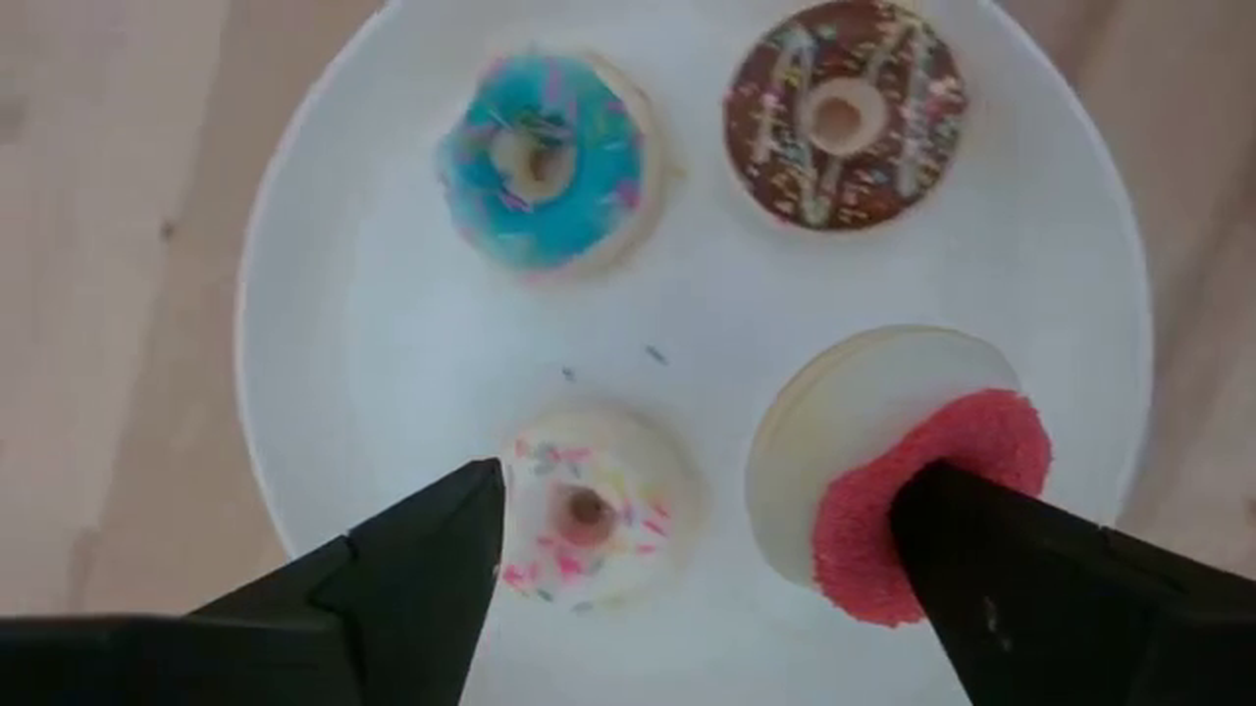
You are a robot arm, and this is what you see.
distance from the tiny red donut at <858, 530> to the round white plate at <334, 295> in mm? Tell me briefly.
About 128mm apart.
I need to know which is nearer the camera, the tiny blue donut at <540, 167> or the tiny red donut at <858, 530>. Tell me briefly.
The tiny red donut is in front.
Determine the physical width of the tiny blue donut at <540, 167>. Measure in mm. Tell me briefly.
Just about 50mm.
